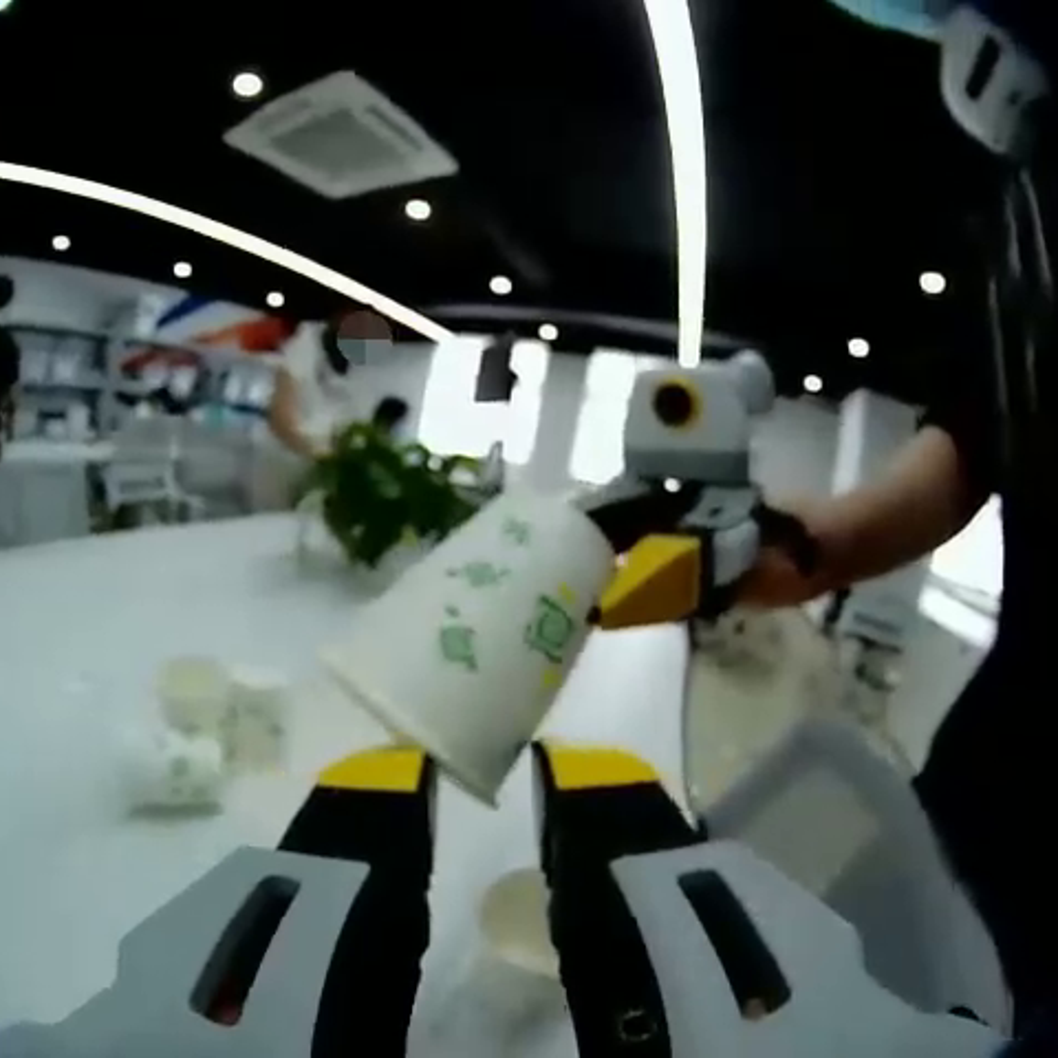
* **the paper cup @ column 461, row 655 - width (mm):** 51
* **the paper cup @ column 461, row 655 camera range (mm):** 109
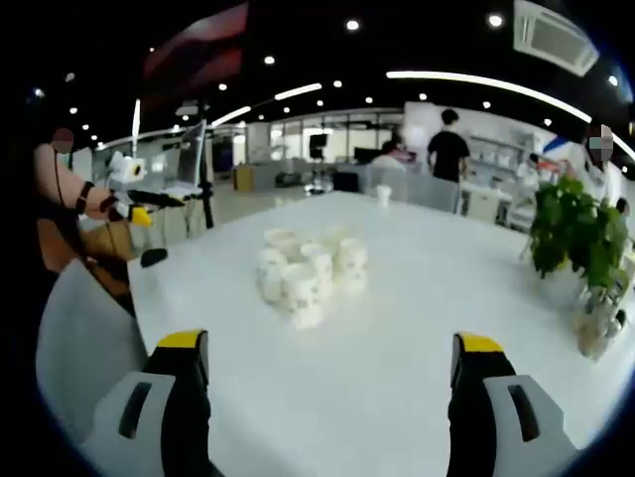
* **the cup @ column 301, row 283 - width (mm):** 55
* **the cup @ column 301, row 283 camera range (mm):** 287
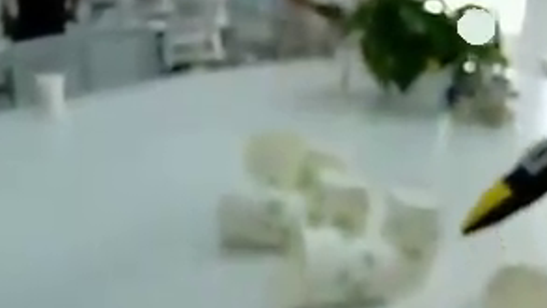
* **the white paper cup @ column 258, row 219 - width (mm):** 86
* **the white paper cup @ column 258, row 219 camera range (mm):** 391
